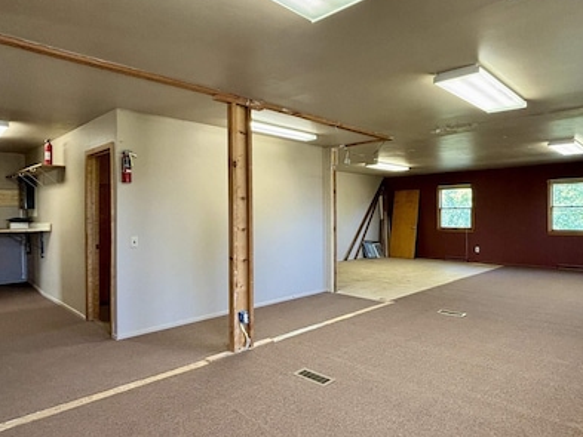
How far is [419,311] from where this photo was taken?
199 inches

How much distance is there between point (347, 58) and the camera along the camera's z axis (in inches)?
111

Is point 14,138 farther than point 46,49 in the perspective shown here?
Yes

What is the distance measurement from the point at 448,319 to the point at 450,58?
10.4ft

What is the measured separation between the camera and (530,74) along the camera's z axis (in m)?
3.04

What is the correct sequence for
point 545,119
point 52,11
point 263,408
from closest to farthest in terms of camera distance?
point 52,11 < point 263,408 < point 545,119

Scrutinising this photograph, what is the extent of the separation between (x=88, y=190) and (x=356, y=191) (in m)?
7.38

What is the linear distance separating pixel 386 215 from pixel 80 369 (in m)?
9.43

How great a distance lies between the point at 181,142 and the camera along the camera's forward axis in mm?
4820

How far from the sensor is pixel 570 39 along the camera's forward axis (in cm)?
239

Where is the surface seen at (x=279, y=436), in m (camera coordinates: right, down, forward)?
(-0.05, 1.27, 2.32)

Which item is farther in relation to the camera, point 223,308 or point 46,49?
point 223,308

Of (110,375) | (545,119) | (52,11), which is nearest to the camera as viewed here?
(52,11)

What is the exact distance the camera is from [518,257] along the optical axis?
355 inches

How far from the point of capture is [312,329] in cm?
440

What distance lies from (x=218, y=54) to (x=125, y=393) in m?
2.51

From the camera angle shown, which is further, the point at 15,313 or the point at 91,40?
the point at 15,313

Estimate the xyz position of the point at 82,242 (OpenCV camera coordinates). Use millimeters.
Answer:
(-2608, 294, 5253)

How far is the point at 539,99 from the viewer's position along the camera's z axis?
3.74 m

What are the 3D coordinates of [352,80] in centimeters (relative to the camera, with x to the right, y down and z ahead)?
(54, -118, 330)

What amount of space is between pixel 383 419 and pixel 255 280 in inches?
131

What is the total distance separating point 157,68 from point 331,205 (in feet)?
13.2

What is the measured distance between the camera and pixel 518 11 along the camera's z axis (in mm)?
2065
